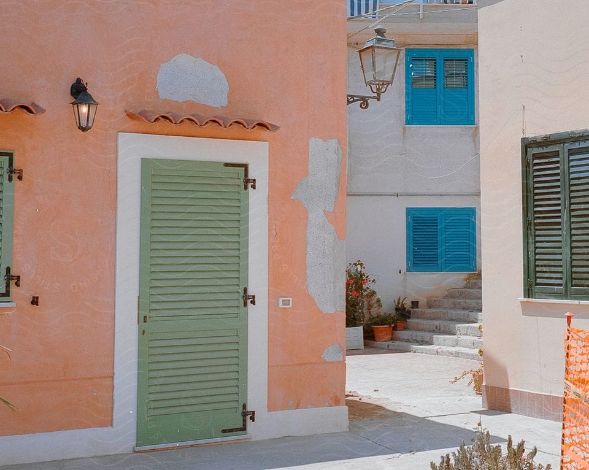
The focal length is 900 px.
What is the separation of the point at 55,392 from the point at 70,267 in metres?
1.02

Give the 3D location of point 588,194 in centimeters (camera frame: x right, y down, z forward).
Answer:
(278, -38, 832)

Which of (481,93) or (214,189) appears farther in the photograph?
(481,93)

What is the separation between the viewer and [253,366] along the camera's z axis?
8425 mm

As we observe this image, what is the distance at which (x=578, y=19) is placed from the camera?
8453 millimetres

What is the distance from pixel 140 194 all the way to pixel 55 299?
3.64ft

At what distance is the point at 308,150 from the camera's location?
879cm

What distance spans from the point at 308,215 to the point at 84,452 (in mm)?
2860

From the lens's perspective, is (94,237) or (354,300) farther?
(354,300)

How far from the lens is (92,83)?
785 centimetres

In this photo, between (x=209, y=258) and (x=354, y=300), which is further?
(x=354, y=300)

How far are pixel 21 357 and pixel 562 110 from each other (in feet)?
17.7

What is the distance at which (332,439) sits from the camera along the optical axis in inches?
332

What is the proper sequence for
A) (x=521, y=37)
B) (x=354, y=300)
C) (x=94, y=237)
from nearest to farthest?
(x=94, y=237), (x=521, y=37), (x=354, y=300)

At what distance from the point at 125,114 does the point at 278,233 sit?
5.86 feet

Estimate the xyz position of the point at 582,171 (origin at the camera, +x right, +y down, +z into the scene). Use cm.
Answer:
(275, -60, 841)

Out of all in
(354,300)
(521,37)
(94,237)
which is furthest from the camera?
(354,300)

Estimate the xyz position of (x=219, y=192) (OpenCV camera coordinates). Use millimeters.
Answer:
(-671, -388, 8341)

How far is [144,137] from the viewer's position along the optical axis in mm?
8020

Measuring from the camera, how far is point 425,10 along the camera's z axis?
1703 cm

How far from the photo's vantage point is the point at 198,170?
27.0 feet

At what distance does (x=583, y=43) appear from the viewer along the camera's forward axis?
331 inches

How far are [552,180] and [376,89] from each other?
7.79 ft
